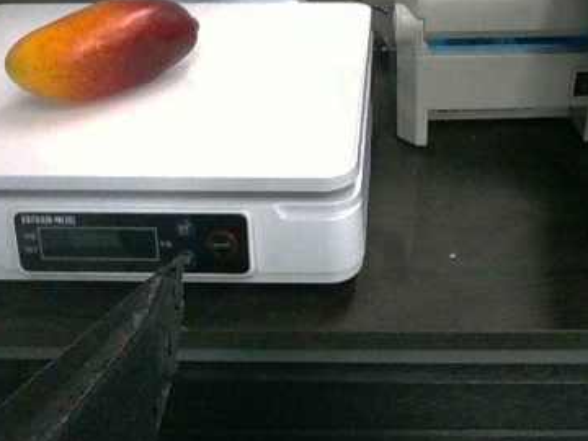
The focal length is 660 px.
More than 12 cm wide: is that true of the mango at (103, 48)?
Options: No | Yes
No

How long would the mango at (103, 48) be if I held it up to a ruler?
Options: 11.5 cm | 20.9 cm
11.5 cm

